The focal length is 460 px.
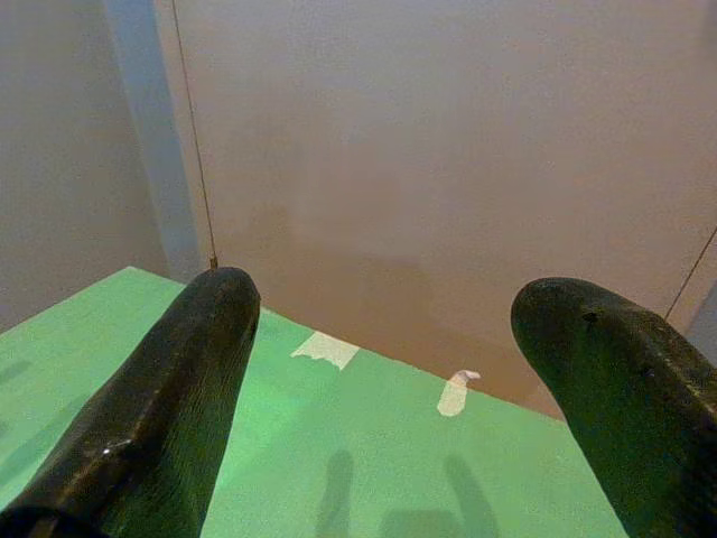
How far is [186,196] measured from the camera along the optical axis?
862 mm

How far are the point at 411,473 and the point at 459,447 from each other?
0.128 ft

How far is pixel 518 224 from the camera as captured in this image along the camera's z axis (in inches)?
27.26

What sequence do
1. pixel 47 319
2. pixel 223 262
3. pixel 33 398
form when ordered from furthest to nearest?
1. pixel 223 262
2. pixel 47 319
3. pixel 33 398

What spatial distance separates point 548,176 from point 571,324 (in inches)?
24.61

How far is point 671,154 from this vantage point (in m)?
0.587

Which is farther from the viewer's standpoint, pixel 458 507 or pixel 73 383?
pixel 73 383

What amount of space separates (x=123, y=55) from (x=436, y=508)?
82.6cm

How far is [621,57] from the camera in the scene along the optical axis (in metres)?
0.549

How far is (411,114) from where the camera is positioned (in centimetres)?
65.7

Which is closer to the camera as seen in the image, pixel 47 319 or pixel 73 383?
pixel 73 383

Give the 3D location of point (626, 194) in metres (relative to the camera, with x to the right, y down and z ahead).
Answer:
(0.378, -0.102, 0.627)

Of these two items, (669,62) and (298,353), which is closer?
(298,353)

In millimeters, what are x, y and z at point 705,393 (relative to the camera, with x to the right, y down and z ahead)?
(47, 17, 60)

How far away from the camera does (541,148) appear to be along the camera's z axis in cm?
62.8

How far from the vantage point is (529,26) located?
1.835 ft

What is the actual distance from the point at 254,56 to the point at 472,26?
0.325 m

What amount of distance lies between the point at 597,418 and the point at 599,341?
1.4 cm

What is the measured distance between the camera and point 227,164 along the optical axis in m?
0.802

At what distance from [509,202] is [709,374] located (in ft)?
2.141

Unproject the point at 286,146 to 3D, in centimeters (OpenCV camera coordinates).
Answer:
(-11.7, -20.0, 74.9)

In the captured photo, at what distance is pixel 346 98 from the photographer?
674 millimetres

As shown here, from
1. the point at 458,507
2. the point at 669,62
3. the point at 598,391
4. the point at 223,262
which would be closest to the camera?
the point at 598,391
